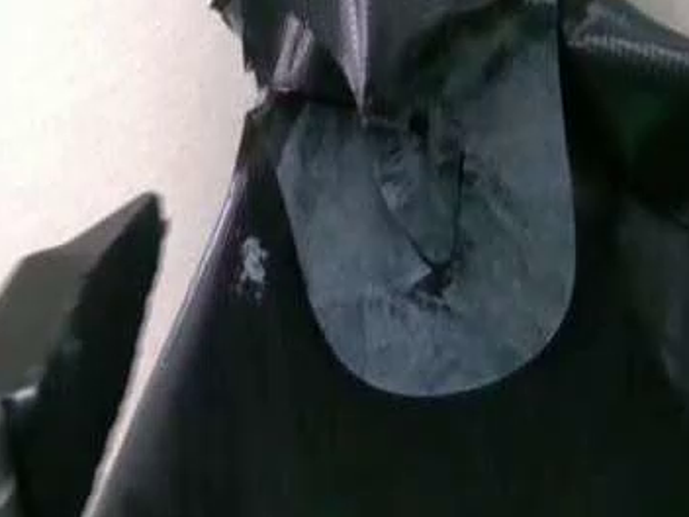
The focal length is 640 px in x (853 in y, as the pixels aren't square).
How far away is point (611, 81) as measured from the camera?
110 millimetres

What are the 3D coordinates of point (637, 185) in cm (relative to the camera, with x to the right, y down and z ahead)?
(5.3, -1.0, 11.6)

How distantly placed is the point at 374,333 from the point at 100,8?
0.400 ft

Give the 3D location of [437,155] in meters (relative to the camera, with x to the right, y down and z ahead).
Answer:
(0.018, -0.015, 0.123)

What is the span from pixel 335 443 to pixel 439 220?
4.3cm

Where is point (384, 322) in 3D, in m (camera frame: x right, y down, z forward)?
(0.008, 0.009, 0.130)

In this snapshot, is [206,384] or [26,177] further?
[26,177]

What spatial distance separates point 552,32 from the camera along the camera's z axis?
0.112 m

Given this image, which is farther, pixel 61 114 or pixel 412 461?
pixel 61 114

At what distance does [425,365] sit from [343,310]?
0.061 feet

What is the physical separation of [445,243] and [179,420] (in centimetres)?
7.0

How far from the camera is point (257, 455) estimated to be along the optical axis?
145 millimetres

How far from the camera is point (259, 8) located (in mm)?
126

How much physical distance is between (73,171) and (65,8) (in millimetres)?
39

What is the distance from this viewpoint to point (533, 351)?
0.125m

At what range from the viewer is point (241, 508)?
15.0 centimetres

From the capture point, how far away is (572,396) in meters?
0.126

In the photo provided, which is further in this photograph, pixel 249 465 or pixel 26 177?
pixel 26 177

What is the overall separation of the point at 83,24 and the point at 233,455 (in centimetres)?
11.6

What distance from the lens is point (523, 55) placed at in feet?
0.377

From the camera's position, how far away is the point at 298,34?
0.393ft
